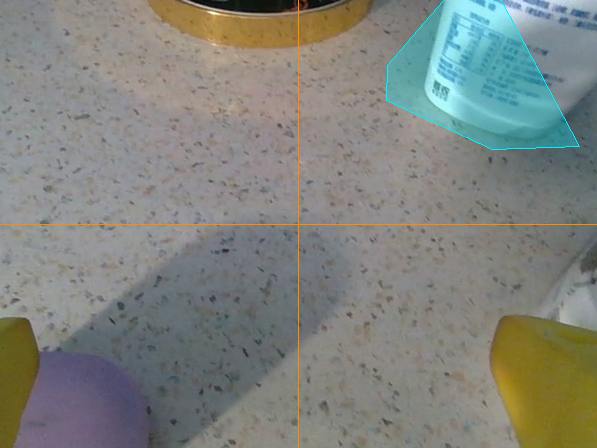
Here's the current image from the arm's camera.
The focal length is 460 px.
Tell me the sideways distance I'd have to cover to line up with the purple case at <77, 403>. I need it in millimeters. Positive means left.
50
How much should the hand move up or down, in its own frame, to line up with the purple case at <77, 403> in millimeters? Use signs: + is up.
-39
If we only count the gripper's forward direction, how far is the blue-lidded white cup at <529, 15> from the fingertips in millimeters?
108
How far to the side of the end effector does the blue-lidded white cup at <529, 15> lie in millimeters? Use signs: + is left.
-99
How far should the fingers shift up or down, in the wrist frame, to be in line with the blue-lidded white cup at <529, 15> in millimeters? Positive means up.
50
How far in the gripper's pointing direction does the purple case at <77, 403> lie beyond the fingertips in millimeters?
14
